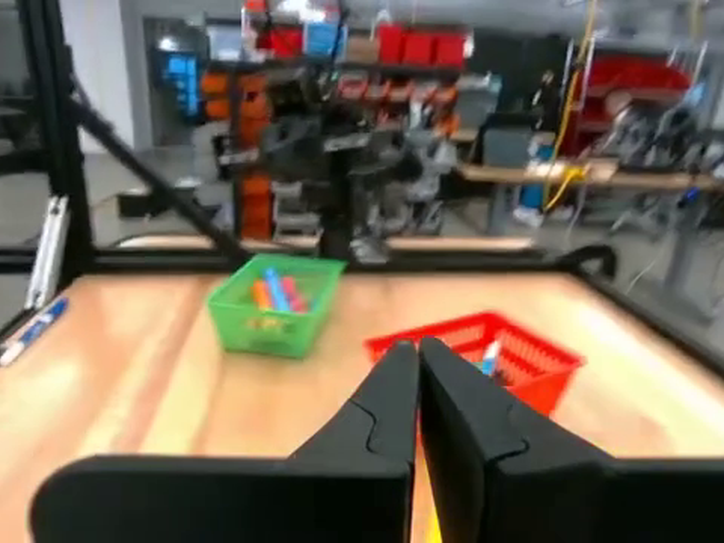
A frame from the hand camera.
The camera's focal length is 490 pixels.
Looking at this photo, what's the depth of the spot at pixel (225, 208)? 2647 millimeters
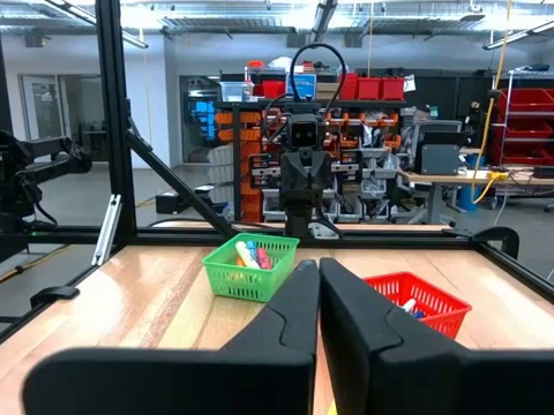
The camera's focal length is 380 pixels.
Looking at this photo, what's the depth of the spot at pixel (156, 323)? 476 millimeters
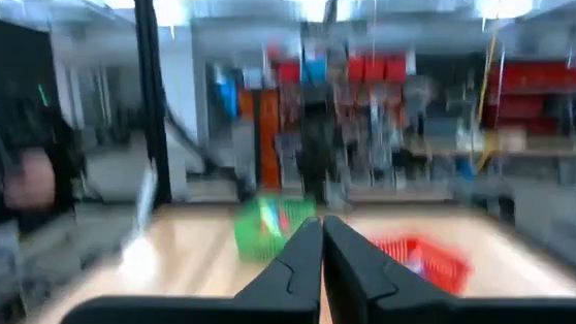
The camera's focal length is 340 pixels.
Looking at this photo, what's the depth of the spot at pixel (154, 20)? 695 millimeters
